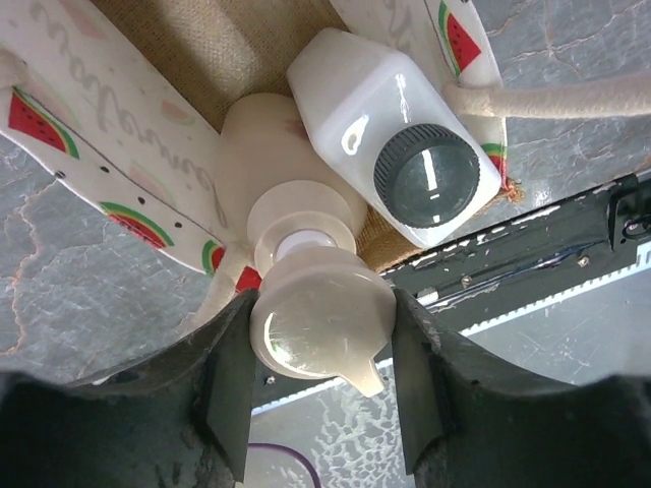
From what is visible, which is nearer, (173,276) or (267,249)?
(267,249)

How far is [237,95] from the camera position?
10.85 inches

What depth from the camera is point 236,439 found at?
0.319ft

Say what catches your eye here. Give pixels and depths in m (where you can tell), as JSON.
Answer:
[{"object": "rope handle", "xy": [548, 97]}, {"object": "cream pump bottle", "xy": [319, 325], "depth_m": 0.123}]

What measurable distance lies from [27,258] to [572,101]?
0.376m

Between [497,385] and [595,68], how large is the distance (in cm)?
34.6

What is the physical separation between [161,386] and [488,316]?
16.68 inches

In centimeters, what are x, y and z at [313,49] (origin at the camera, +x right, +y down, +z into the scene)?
(-1.1, -11.5, 23.4)

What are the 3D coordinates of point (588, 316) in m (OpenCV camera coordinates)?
(0.303, 0.087, 0.463)

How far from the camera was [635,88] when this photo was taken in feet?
0.314

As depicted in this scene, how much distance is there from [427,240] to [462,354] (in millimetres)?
86

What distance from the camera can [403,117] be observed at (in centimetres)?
13.6

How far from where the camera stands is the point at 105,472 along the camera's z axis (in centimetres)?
4.7

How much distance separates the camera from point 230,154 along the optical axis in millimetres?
202

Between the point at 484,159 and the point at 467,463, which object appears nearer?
the point at 467,463

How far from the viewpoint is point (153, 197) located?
178mm

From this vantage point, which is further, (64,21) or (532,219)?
(532,219)

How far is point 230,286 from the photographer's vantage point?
17.3 centimetres
